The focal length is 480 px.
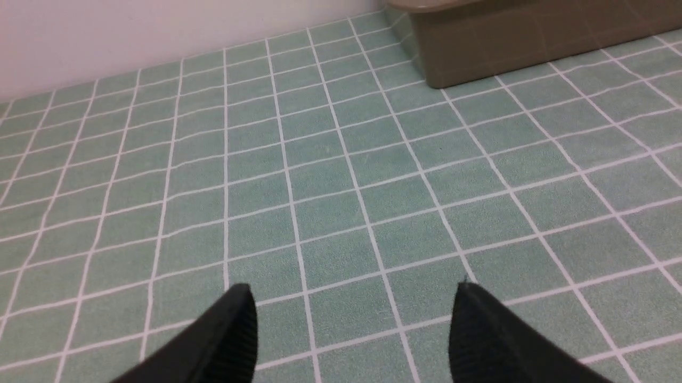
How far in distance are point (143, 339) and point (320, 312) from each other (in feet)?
0.35

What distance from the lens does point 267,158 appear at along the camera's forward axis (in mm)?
388

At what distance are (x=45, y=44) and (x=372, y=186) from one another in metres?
0.41

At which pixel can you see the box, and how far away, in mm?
(506, 48), 394 mm

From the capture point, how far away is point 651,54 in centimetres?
40.5

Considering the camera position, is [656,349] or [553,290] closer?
[656,349]

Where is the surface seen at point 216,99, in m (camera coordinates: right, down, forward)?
(-0.123, -0.096, 0.469)

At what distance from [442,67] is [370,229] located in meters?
0.17

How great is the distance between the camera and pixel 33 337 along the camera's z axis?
0.969 feet

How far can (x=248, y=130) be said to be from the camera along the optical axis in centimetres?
42.3

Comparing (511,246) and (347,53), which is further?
(347,53)

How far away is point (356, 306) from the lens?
27.4cm

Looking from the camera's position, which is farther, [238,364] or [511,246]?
[511,246]

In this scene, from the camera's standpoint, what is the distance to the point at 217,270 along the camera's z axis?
0.31m

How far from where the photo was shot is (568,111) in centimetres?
37.0

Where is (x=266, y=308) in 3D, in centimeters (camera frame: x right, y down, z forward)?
(-4.5, 6.6, 28.3)

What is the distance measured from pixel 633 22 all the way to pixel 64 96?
0.56m

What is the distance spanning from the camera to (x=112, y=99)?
1.652 feet
